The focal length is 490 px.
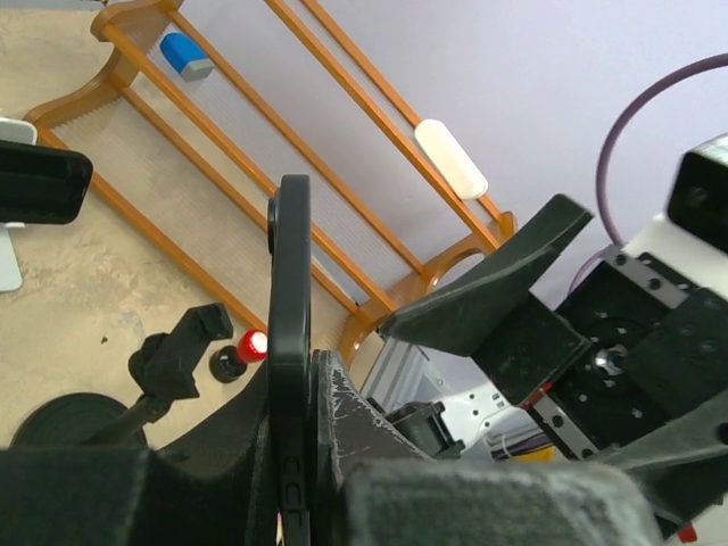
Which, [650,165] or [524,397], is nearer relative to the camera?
[524,397]

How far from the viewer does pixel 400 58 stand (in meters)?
0.70

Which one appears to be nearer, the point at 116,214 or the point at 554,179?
the point at 116,214

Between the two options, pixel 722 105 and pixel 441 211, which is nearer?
pixel 722 105

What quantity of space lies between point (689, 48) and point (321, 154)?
1.657 feet

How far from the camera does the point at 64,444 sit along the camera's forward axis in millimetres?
393

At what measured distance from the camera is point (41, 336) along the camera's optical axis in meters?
0.43

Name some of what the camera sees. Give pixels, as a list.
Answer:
- rack [232,137]

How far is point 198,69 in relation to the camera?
54.0cm

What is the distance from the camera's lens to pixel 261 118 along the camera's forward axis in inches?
24.77

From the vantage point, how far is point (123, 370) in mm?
477

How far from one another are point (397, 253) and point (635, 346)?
1.569ft

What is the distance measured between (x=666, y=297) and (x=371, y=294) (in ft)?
1.27

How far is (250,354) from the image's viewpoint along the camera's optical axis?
527mm

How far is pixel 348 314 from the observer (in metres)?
0.79

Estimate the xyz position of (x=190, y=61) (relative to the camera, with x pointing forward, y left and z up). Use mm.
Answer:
(530, 192, 233)

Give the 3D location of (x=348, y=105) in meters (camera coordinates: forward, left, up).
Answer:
(0.756, 0.025, 0.259)

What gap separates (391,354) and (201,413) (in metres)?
0.39
